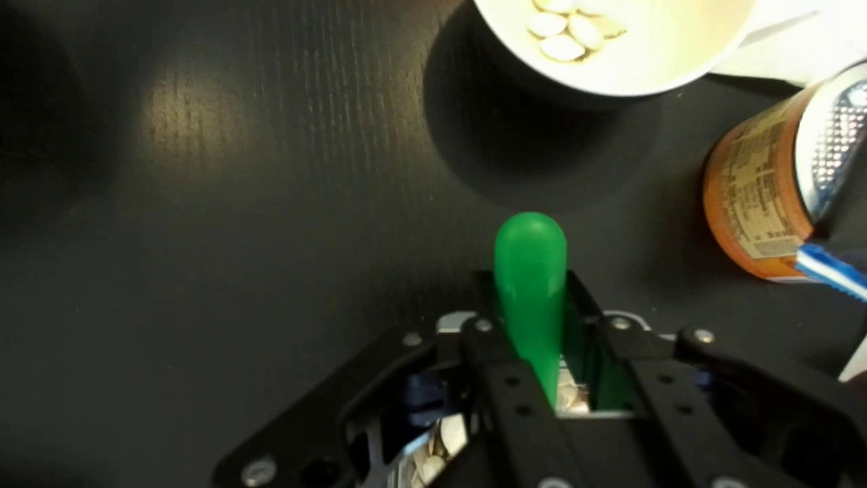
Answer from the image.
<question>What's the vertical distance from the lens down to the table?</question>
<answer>23.2 centimetres</answer>
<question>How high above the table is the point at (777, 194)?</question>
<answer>5.0 centimetres</answer>
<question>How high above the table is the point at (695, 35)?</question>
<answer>4.5 centimetres</answer>
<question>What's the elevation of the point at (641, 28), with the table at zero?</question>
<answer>1.7 centimetres</answer>
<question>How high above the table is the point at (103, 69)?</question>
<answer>0.0 centimetres</answer>
